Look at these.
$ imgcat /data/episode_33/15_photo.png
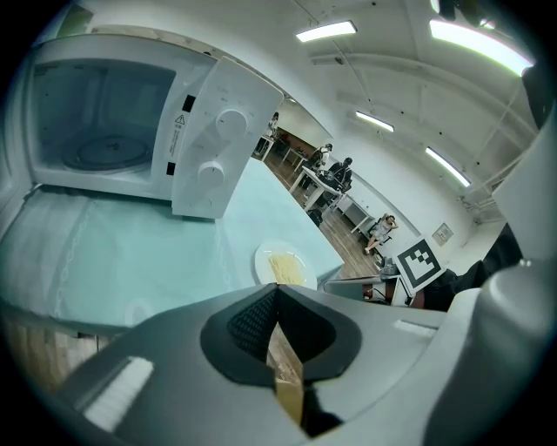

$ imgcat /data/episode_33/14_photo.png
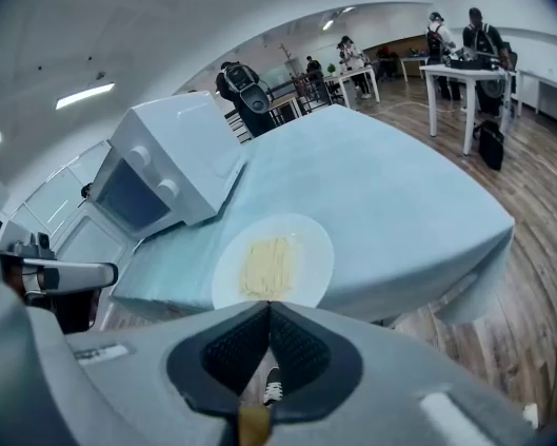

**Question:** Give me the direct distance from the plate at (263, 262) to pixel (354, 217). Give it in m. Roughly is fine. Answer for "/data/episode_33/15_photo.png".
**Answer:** around 4.5 meters

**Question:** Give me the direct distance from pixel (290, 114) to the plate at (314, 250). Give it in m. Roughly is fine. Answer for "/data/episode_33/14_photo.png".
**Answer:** around 3.7 meters

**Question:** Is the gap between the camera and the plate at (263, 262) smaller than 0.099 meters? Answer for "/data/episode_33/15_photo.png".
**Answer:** no

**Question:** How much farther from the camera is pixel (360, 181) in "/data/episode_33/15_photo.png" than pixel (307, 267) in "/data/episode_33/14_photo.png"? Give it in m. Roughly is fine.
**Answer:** 3.8 meters

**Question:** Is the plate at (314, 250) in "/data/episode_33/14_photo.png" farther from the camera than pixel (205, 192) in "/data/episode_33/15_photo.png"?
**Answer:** no

